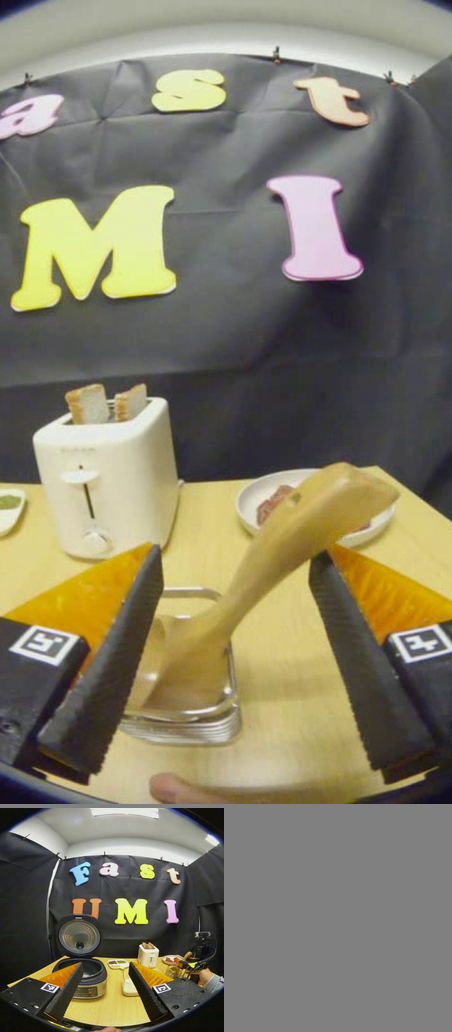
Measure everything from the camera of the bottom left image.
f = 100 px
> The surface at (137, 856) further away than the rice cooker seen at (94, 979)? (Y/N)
Y
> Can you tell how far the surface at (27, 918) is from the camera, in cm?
70.8 cm
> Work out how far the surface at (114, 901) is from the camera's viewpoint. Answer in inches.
40.7 in
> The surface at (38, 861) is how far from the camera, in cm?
69.7 cm
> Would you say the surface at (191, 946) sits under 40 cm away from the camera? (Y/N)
N
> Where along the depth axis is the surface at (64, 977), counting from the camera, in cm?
9.3 cm
